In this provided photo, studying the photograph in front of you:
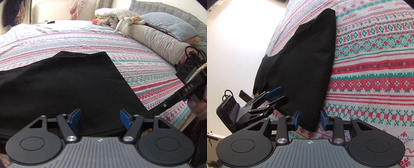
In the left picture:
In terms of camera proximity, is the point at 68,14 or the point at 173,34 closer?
the point at 173,34

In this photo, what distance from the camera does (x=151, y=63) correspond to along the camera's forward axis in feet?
1.441

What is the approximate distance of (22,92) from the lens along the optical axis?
16.1 cm

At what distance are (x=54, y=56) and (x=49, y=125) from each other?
24.0 centimetres

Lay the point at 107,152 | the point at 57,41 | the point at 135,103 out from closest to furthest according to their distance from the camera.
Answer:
1. the point at 107,152
2. the point at 135,103
3. the point at 57,41

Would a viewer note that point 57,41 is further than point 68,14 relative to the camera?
No

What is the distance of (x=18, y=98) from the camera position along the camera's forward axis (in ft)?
0.488

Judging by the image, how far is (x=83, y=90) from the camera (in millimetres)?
211

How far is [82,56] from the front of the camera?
0.989ft

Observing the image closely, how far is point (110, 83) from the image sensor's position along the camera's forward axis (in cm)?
24.7

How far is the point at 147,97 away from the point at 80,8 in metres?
2.510

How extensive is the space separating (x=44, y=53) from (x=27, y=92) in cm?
22.3

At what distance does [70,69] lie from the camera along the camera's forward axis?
24.9cm

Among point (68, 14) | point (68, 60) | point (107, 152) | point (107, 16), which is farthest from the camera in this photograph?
point (68, 14)

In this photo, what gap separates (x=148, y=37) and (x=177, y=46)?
0.254m

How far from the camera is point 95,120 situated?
0.167 metres

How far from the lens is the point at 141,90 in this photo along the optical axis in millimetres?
265

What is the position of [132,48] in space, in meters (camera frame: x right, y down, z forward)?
(0.201, -0.252, 0.551)

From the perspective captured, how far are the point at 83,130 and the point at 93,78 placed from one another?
0.435ft

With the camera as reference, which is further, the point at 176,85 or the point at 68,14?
the point at 68,14

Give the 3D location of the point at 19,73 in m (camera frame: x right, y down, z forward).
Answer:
(-0.211, -0.039, 0.182)

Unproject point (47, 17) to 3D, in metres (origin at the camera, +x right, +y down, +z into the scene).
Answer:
(-1.313, -1.754, 1.601)

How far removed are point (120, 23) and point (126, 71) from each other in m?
0.740
